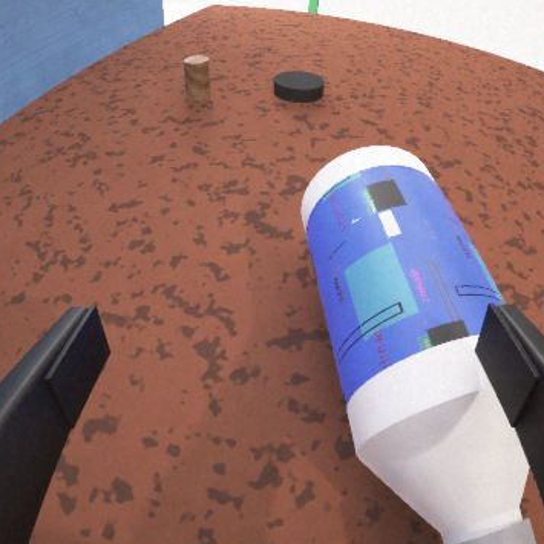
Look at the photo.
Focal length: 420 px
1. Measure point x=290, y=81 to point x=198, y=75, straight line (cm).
8.3 cm
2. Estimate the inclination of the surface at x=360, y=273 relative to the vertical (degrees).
41°
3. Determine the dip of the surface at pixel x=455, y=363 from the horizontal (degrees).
18°
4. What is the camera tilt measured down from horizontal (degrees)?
48°
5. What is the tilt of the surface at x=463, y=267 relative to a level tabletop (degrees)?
12°
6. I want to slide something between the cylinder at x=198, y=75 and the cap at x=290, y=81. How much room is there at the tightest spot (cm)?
5.7 cm
